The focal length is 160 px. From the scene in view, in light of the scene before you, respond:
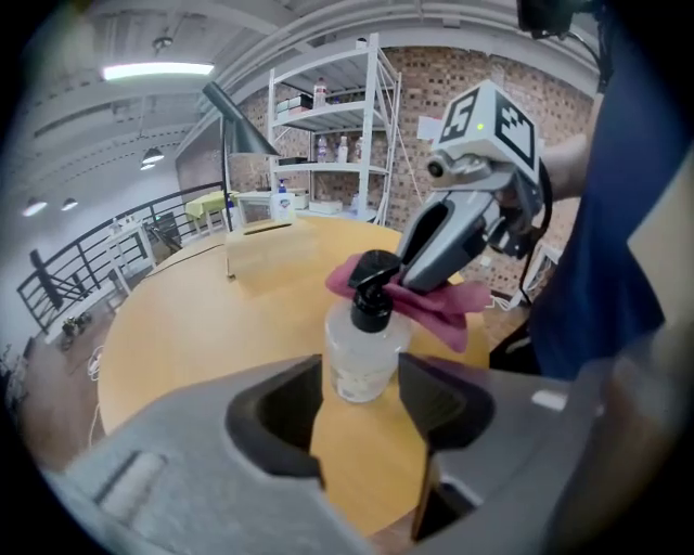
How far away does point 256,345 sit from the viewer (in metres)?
0.218

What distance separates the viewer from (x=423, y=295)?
14.0 cm

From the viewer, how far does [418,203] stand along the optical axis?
54.81 inches

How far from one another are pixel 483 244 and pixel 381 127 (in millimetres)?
1635

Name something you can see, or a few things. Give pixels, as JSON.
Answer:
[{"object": "cloth", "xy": [434, 308]}, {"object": "clear soap dispenser", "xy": [363, 352]}]

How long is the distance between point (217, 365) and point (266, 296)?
160 mm

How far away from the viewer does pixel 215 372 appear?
16.8cm

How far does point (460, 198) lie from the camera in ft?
0.398

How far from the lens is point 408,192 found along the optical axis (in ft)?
4.543

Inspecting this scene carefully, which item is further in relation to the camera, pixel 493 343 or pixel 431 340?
pixel 493 343

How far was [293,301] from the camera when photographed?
0.995ft

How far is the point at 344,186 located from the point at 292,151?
0.928 meters

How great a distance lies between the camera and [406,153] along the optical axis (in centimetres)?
121.4

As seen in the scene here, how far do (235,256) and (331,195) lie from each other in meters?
1.725

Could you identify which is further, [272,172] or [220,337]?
[272,172]

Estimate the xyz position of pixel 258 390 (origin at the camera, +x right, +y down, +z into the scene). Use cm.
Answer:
(-4.2, 5.1, 5.7)

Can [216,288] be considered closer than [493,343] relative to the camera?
Yes

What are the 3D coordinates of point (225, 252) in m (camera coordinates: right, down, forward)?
(-0.427, -0.077, 0.456)
